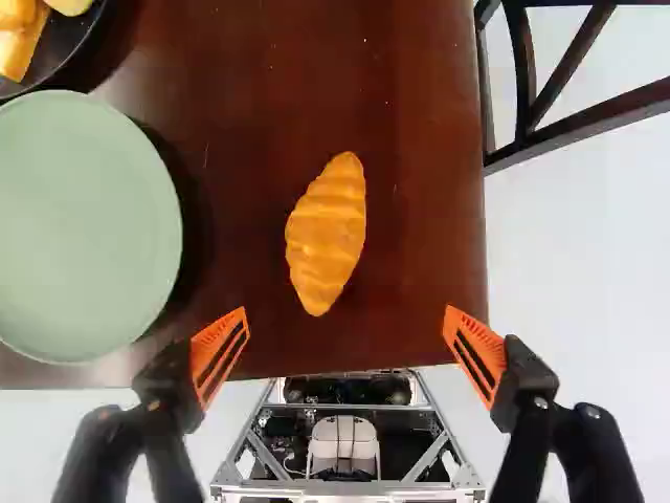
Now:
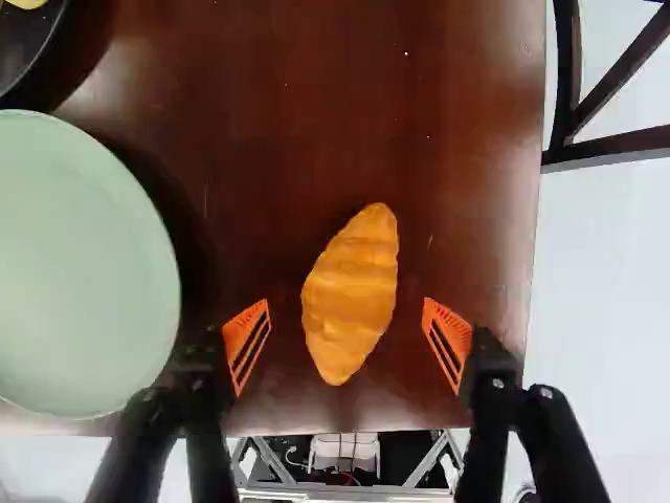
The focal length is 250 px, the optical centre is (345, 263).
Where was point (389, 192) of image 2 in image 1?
[358, 149]
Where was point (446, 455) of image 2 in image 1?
[447, 451]
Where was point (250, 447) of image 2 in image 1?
[246, 449]
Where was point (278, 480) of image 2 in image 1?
[275, 478]
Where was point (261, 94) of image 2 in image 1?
[252, 76]
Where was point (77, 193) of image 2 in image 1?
[100, 155]
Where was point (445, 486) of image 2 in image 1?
[446, 480]
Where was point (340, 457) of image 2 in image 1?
[339, 457]
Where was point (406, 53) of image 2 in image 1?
[365, 40]
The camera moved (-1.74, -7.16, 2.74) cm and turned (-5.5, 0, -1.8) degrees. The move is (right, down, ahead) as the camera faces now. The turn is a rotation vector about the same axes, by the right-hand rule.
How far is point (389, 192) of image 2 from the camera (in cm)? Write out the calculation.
Match in image 1: (358, 149)
Lens distortion: small
Without the rotation = (358, 149) rotated by (5.5, 0, 1.8) degrees = (363, 119)
Parallax in y = 119 − 192 = -73 px
Pixels from centre = 119 − 263 = -144 px
Depth = (focal length × move down − pixels from centre × move ahead) ÷ parallax = (250 × (-7.16) − (-144) × 2.74) ÷ (-73) = (-1790 − (-394.56)) ÷ (-73) = -1395.44 ÷ (-73) = 19.1 cm
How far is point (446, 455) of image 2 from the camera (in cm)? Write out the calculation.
Match in image 1: (447, 451)
Lens distortion: small
Without the rotation = (447, 451) rotated by (5.5, 0, 1.8) degrees = (435, 419)
Parallax in y = 419 − 455 = -36 px
Pixels from centre = 419 − 263 = 156 px
Depth = (focal length × move down − pixels from centre × move ahead) ÷ parallax = (250 × (-7.16) − 156 × 2.74) ÷ (-36) = (-1790 − 427.44) ÷ (-36) = -2217.44 ÷ (-36) = 61.6 cm
